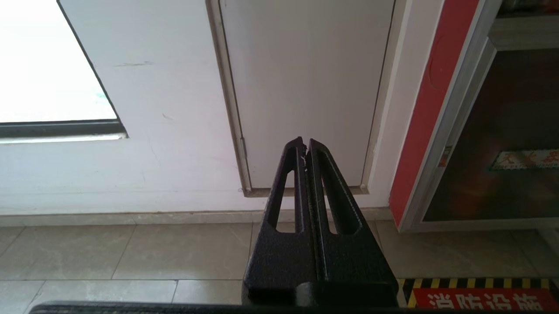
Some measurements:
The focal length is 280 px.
Quick one: depth of the surface at (x=541, y=131)? Measure in centimeters.
82.8cm

Report the depth difference of the surface at (x=458, y=250) with respect to the surface at (x=156, y=120). Measure in centimeters.
16.7cm

For this image, determine the depth of the surface at (x=87, y=116). Measure in centimeters.
113.2cm

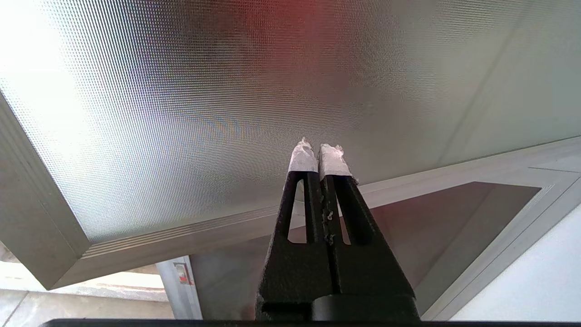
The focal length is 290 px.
Quick one: depth of the surface at (x=197, y=272)? Measure in centimeters.
59.3cm

Report the depth difference of the surface at (x=493, y=256) with respect to the surface at (x=544, y=216). Measure in centimeters.
9.1cm

For this image, determine the depth of the surface at (x=209, y=259). Measure in centimeters.
56.3cm

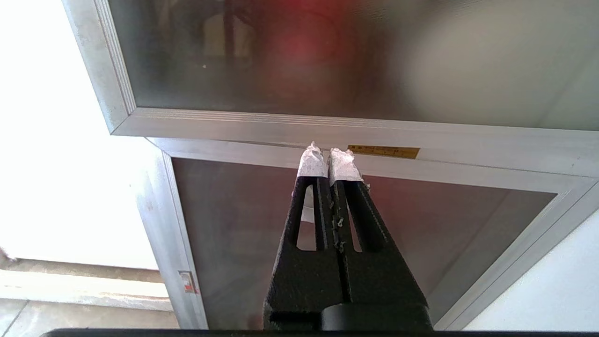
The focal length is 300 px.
Quick one: depth of the surface at (x=510, y=155)? Measure in centimeters.
37.3cm

Report the depth difference of the surface at (x=135, y=274) with respect to the surface at (x=551, y=172). Measure in centimeters.
59.0cm

For this image, determine the depth of the surface at (x=284, y=196). Measure in centimeters.
43.4cm

